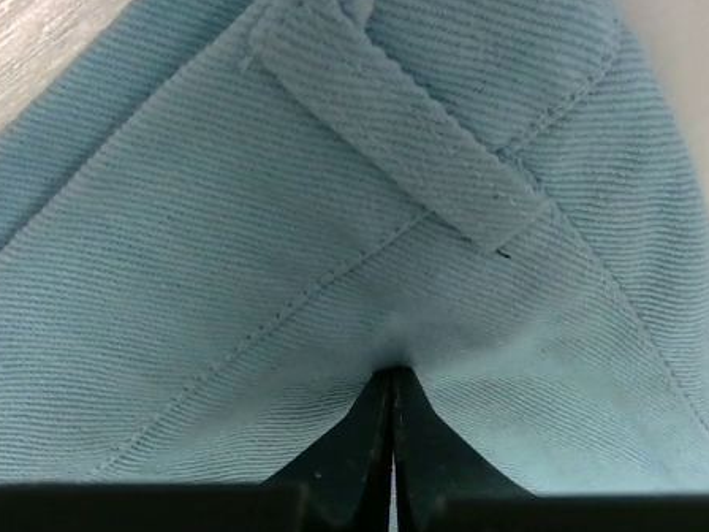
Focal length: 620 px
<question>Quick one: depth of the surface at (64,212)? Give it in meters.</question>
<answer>about 0.12 meters</answer>
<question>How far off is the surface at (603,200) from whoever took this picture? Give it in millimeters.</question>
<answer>about 129 millimeters</answer>
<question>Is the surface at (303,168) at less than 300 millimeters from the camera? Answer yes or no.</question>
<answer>yes</answer>
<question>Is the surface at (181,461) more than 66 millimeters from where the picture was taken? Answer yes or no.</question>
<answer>yes</answer>
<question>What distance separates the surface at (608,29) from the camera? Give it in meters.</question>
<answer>about 0.11 meters</answer>
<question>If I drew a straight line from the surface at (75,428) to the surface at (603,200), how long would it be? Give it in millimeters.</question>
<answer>about 123 millimeters</answer>
